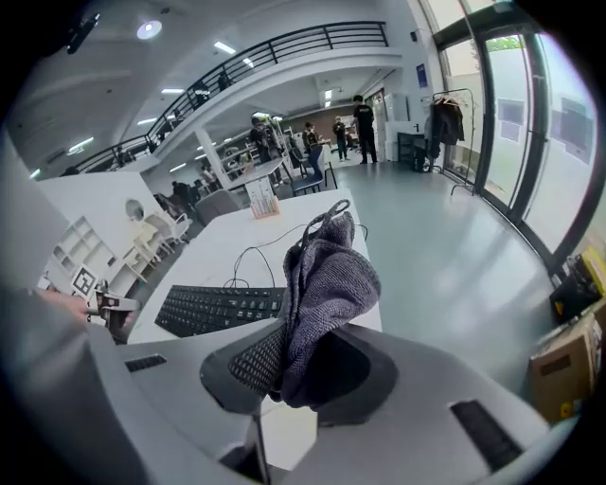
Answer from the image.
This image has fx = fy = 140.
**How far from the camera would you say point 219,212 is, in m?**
1.145 m

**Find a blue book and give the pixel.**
not in this picture

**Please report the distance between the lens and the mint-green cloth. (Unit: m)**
mint-green cloth not found

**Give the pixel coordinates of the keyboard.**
219,308

